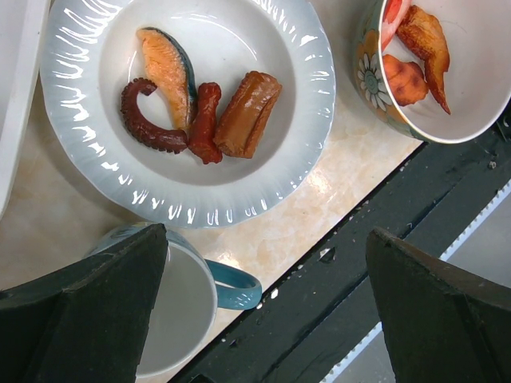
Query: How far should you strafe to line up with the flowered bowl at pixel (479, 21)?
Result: Right: 200 mm.
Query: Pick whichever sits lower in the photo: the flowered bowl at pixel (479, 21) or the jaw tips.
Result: The jaw tips.
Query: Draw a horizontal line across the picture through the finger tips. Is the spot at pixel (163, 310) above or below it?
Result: Below.
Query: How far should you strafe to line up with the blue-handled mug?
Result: Left: 42 mm.
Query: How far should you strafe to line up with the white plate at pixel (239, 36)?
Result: Left: 20 mm.
